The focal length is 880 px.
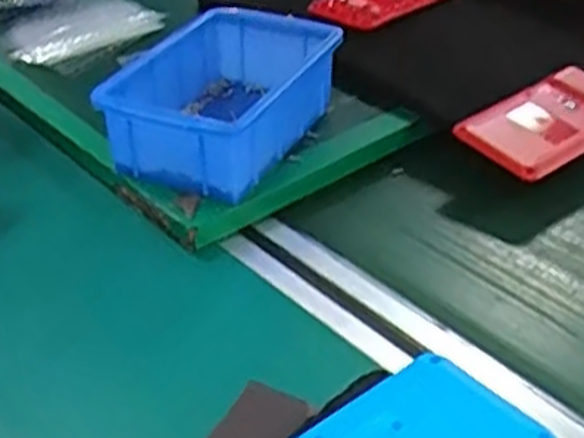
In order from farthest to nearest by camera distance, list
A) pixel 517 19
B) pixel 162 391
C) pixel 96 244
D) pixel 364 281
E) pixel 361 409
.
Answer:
1. pixel 517 19
2. pixel 162 391
3. pixel 96 244
4. pixel 364 281
5. pixel 361 409

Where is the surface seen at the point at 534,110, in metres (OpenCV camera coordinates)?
(0.150, -0.067, 0.557)

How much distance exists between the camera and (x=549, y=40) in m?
0.649

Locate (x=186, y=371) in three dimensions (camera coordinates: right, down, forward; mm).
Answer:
(-74, 106, 609)

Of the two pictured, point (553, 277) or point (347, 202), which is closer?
point (553, 277)

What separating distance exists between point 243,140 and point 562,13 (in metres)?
0.314

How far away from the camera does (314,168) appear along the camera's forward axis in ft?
1.724

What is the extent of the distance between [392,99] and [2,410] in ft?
1.075

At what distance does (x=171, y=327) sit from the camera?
0.586 meters

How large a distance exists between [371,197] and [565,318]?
0.136 m

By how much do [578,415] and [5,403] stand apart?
1.113ft

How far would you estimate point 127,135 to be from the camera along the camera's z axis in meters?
0.500

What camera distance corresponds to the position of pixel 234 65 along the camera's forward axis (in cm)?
59.2

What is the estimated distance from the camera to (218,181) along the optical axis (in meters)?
0.492

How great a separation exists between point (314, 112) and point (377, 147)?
0.045 m

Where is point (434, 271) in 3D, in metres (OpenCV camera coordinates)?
(0.077, 0.028, 0.485)

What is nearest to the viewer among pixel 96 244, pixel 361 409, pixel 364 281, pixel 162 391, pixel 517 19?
pixel 361 409

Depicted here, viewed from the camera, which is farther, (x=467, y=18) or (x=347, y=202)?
(x=467, y=18)

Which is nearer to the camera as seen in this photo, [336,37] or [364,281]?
[364,281]

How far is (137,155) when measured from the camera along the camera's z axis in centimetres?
50.5

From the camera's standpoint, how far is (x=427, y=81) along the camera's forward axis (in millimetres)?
624

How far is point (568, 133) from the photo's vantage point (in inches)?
21.33

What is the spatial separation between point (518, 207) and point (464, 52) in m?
0.158
